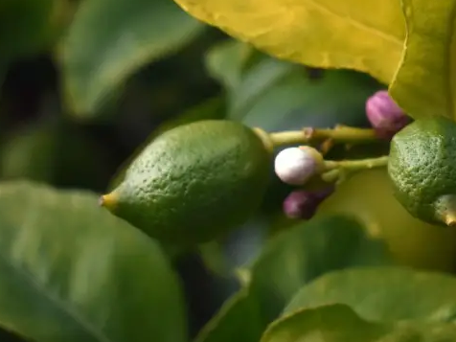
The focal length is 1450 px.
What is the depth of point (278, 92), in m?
0.362
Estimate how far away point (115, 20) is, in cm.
43.0
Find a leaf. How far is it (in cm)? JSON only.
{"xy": [59, 280], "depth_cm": 35.2}
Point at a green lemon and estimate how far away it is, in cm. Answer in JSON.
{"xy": [193, 181], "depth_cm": 29.2}
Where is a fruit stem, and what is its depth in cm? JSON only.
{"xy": [324, 135], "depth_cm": 30.9}
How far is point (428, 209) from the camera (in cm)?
28.4
